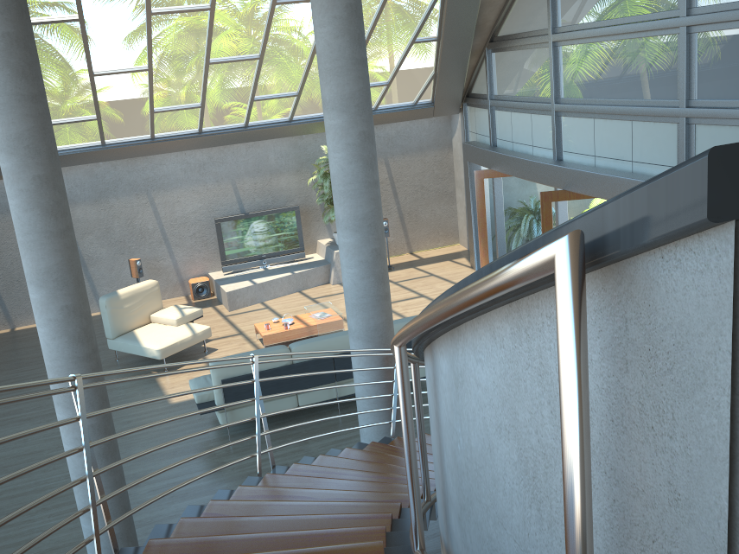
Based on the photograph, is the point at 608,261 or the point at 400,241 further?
the point at 400,241

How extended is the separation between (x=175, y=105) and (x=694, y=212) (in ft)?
37.0

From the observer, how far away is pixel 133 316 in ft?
36.4

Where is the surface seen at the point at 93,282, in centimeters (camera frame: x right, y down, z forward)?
(-492, 9, 1358)

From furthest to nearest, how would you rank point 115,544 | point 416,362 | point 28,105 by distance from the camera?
point 28,105
point 416,362
point 115,544

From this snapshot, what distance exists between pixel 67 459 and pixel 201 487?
1963mm

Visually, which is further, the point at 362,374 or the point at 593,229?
the point at 362,374

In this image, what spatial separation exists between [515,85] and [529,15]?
3.67 ft

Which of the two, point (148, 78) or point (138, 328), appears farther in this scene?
point (138, 328)

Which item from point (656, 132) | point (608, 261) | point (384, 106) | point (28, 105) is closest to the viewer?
point (608, 261)

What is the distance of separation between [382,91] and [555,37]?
367 centimetres

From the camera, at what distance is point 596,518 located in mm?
1326

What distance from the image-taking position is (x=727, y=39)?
7187 millimetres

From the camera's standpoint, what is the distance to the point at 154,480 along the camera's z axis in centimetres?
766

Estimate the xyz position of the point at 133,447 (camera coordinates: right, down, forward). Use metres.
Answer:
(-2.60, 1.87, 8.41)

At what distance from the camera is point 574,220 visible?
1.15 metres

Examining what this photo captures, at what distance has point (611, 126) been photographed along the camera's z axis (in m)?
9.05

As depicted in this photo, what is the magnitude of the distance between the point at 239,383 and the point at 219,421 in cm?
403

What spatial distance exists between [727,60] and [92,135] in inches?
346

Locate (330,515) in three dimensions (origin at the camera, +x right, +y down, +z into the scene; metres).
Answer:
(-0.17, 1.05, 3.37)

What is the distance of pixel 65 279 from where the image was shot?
5314 millimetres

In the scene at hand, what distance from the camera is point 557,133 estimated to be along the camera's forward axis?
403 inches

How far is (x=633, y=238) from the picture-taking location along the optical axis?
3.37 ft
